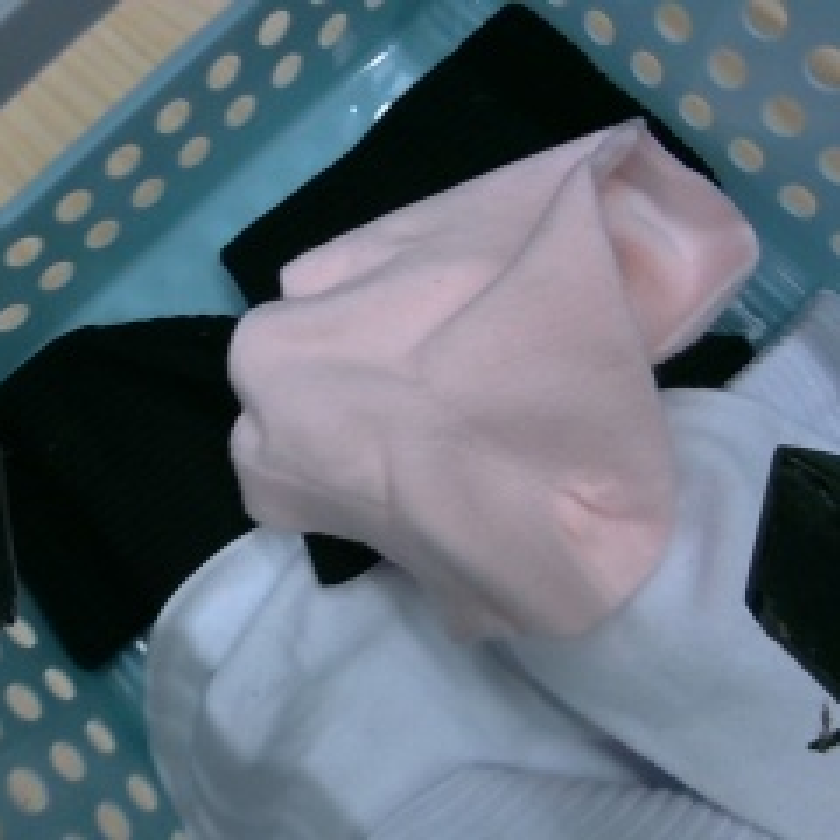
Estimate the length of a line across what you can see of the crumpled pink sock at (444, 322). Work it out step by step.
True span ≈ 8.4 cm
Edge pixels: (310, 254), (665, 435)
Span in pixels = sqrt((665 - 310)^2 + (435 - 254)^2) = 398 px
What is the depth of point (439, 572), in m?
0.147
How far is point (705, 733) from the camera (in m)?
0.149
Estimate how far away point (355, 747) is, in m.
0.173
